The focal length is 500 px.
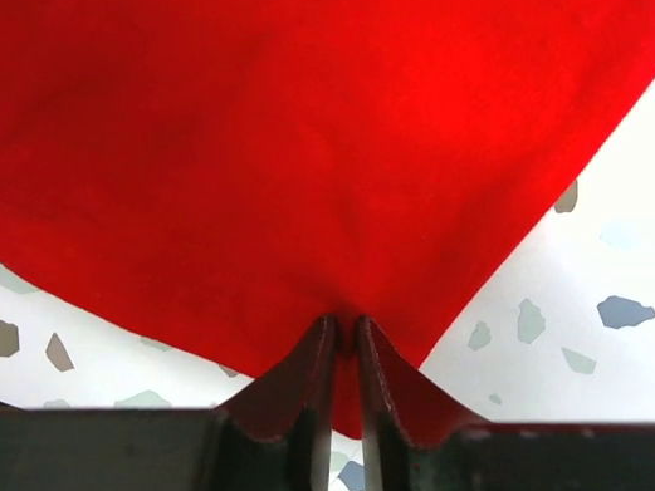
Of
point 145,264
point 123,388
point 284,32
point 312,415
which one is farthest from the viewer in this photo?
point 123,388

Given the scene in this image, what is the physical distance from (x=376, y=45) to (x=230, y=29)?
35 mm

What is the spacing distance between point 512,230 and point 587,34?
0.052 m

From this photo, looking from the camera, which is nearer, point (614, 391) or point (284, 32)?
point (284, 32)

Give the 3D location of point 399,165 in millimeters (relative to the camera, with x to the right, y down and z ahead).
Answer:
(19, -21, 131)

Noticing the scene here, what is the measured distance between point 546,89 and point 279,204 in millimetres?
75

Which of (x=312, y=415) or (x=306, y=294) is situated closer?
(x=312, y=415)

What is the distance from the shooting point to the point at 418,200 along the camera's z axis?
0.134 metres

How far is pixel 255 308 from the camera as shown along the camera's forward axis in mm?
146

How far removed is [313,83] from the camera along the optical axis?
12.5 cm

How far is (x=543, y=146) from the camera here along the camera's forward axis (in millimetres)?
129

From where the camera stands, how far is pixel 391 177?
13.2 centimetres

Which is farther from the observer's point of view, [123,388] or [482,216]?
[123,388]

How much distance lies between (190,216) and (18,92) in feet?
0.165

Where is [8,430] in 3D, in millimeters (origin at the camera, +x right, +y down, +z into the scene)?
(-22, 13, 34)

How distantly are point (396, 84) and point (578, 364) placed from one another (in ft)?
0.355

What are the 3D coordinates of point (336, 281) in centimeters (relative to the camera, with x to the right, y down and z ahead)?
(0.3, 1.0, 14.2)

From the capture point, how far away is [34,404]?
0.539 feet

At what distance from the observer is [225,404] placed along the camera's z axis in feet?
0.270

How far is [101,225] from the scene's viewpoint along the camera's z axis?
5.39 inches

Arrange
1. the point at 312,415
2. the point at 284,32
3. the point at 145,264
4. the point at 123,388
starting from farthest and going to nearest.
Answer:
the point at 123,388
the point at 145,264
the point at 284,32
the point at 312,415

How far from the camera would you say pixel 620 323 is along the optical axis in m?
0.152

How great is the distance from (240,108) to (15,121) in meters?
0.057
